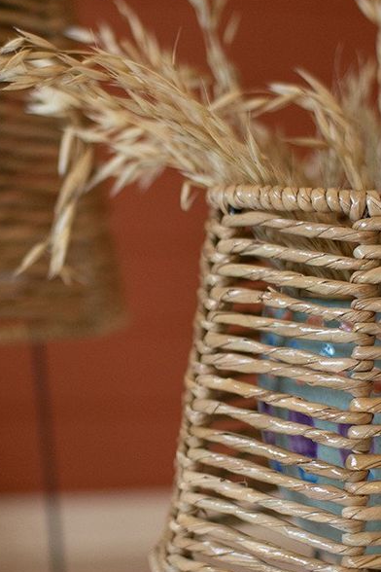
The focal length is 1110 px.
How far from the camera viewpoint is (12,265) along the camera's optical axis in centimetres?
85

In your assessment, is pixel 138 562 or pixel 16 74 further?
pixel 138 562

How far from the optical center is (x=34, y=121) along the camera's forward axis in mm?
884

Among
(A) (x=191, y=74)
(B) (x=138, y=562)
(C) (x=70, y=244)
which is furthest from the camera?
(B) (x=138, y=562)

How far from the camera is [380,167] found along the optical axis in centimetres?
64

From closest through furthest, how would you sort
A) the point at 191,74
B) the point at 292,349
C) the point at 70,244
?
the point at 292,349 < the point at 191,74 < the point at 70,244

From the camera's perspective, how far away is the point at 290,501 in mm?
537

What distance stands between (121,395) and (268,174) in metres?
1.70

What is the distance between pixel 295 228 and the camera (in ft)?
1.77

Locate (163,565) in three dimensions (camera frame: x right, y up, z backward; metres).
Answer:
(-0.01, -0.15, -0.59)

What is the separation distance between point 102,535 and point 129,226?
624 mm

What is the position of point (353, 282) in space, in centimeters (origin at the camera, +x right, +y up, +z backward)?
(8, 0, -53)

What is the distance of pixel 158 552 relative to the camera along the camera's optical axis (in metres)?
0.61

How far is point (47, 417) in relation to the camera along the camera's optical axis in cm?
218

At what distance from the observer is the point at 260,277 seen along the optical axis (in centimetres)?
56

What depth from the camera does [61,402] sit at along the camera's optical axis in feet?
7.33

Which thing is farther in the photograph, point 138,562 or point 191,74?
point 138,562

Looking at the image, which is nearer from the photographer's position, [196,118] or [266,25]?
[196,118]

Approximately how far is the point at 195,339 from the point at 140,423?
167 centimetres

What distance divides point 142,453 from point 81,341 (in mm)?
264

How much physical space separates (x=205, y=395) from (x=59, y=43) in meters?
0.40

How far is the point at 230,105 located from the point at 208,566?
28cm

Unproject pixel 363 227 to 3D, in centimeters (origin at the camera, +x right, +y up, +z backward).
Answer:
(8, 3, -52)
